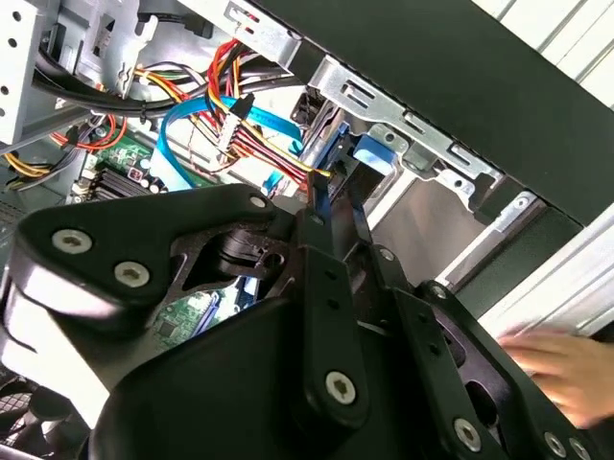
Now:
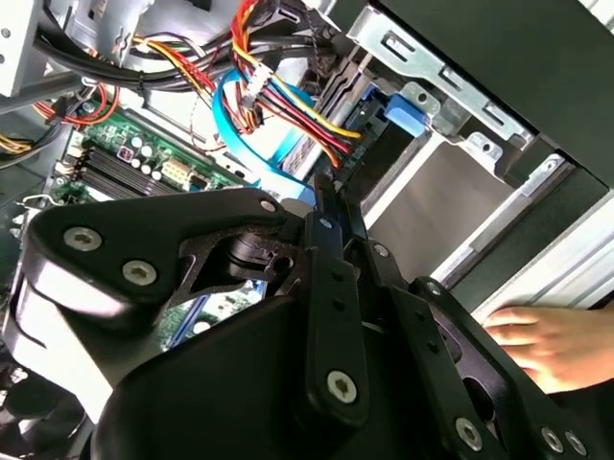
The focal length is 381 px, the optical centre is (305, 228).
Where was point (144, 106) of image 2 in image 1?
[152, 129]
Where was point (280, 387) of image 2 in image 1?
on the gripper
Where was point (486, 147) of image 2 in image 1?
[458, 183]
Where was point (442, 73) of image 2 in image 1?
[404, 117]
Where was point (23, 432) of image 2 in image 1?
[45, 433]
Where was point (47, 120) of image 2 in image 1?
[61, 147]
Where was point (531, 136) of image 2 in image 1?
[499, 175]
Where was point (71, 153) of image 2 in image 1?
[85, 176]
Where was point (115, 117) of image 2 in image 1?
[125, 140]
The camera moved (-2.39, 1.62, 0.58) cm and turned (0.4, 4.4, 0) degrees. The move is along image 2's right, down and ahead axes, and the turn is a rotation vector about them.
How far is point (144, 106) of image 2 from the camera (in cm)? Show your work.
Same point in image 1: (152, 129)
Lens distortion: small
Corrected for the turn = (152, 129) rotated by (-0.4, -4.4, 0) degrees = (117, 128)
Disparity in x = 117 - 144 = -27 px
Pixels from centre = 117 - 305 = -188 px
Depth = (focal length · move right - pixels from centre · move ahead) / disparity = (381 · (-2.39) - (-188) · 0.58) / (-27) = (-910.59 - (-109.04)) / (-27) = -801.55 / (-27) = 29.7 cm
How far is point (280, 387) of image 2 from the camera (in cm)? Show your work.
Same point in image 1: it moves with the camera, so can't triangulate
Estimated depth ≈ 6.8 cm
